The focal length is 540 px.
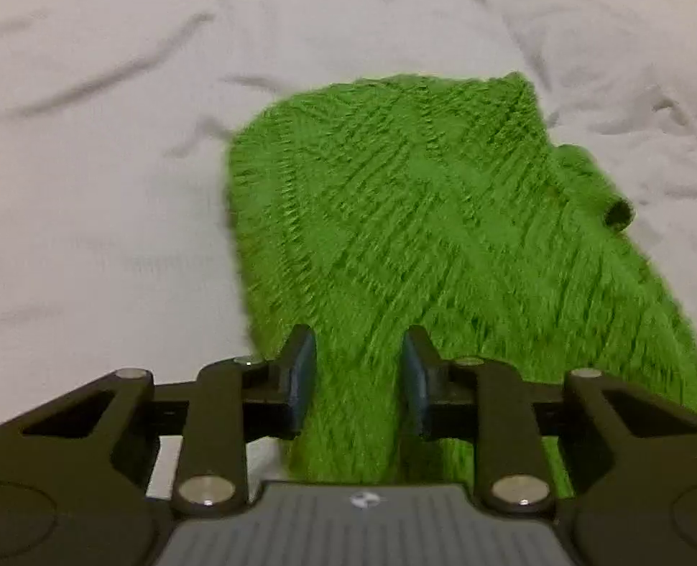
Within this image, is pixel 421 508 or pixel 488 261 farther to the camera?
pixel 488 261

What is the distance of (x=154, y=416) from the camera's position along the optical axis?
95mm

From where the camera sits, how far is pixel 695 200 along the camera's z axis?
0.303 metres

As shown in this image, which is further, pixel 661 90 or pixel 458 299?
pixel 661 90

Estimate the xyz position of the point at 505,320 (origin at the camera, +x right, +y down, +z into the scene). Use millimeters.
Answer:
(47, 12, 158)

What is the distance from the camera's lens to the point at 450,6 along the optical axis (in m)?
0.425

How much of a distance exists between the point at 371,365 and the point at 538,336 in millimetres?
53

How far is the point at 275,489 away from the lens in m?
0.065

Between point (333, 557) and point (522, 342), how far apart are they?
11.6cm

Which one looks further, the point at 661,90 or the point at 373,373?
the point at 661,90

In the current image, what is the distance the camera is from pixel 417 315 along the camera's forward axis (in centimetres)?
15.6

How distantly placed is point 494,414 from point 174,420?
6.0 cm

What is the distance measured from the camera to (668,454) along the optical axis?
0.203 feet

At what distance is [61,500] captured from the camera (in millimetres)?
56

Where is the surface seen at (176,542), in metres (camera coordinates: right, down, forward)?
(-0.019, 0.030, 0.054)

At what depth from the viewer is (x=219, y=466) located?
0.069 metres

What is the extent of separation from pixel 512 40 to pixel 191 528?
45.9 centimetres

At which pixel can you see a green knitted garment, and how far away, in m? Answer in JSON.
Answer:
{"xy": [432, 238], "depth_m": 0.172}
